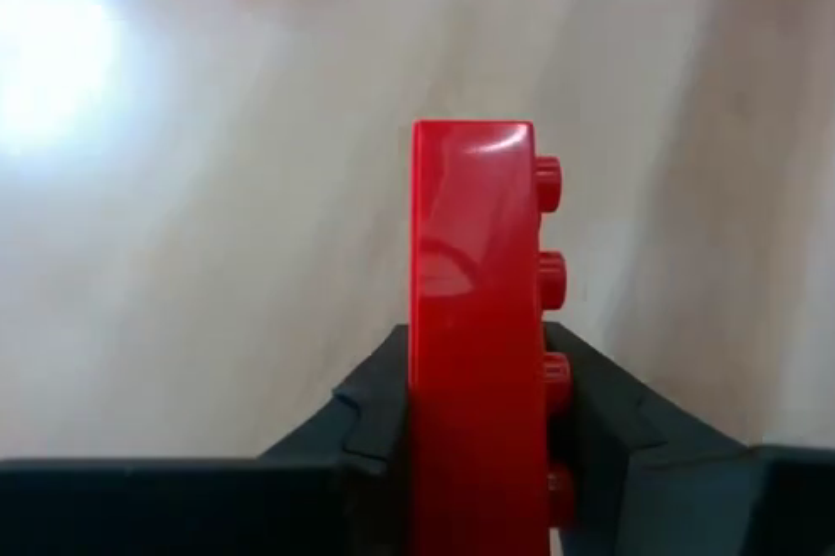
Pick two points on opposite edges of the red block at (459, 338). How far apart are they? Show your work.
Real span: about 2.0 cm
Endpoints: (409, 338), (544, 338)
Span in pixels = 544 - 409 = 135 px
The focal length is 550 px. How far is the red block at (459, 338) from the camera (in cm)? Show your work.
Distance = focal length * real span / span in pixels = 550 * 2.0 / 135 = 8.1 cm
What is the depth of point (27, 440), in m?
0.155
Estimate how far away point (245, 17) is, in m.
0.200
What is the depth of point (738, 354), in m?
0.142
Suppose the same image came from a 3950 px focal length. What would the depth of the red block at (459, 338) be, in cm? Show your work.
Distance = focal length * real span / span in pixels = 3950 * 2.0 / 135 = 58.5 cm
